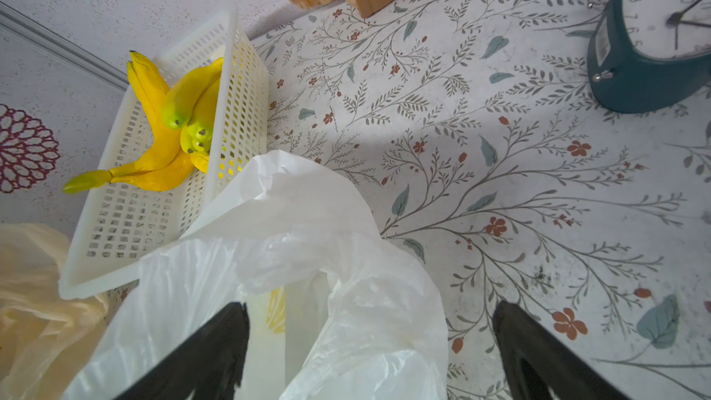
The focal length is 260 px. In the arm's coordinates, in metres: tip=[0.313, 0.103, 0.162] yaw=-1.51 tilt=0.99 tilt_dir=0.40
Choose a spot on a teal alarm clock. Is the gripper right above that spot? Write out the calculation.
Teal alarm clock: pixel (671, 36)
Spot straight below the gripper: (456, 312)
Gap right in the picture ≈ 0.170 m
Gap up in the picture ≈ 0.157 m
Picture right, in the arm's axes = (cos(yaw), sin(yaw)) = (cos(-1.51), sin(-1.51)) = (0.061, -0.998)
Picture up, in the arm's axes = (-sin(yaw), cos(yaw)) = (0.998, 0.061)
Move = gap right · picture right + gap up · picture up = 0.170 · (0.061, -0.998) + 0.157 · (0.998, 0.061) = (0.167, -0.160) m
New position = tip + move = (0.313, 0.103) + (0.167, -0.160) = (0.480, -0.057) m
Distance to move = √(0.167² + (-0.160)²) = 0.231 m
Lined up (within 0.02 m)? 0.231 ≥ 0.02, so no
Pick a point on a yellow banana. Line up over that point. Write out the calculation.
Yellow banana: pixel (186, 90)
Spot straight below the gripper: (456, 312)
Gap right in the picture ≈ -0.308 m
Gap up in the picture ≈ 0.247 m
Picture right, in the arm's axes = (cos(yaw), sin(yaw)) = (cos(-1.51), sin(-1.51)) = (0.061, -0.998)
Picture up, in the arm's axes = (-sin(yaw), cos(yaw)) = (0.998, 0.061)
Move = gap right · picture right + gap up · picture up = -0.308 · (0.061, -0.998) + 0.247 · (0.998, 0.061) = (0.228, 0.322) m
New position = tip + move = (0.313, 0.103) + (0.228, 0.322) = (0.541, 0.425) m
Distance to move = √(0.228² + 0.322²) = 0.395 m
Lined up to begin with (within 0.02 m)? 0.395 ≥ 0.02, so no
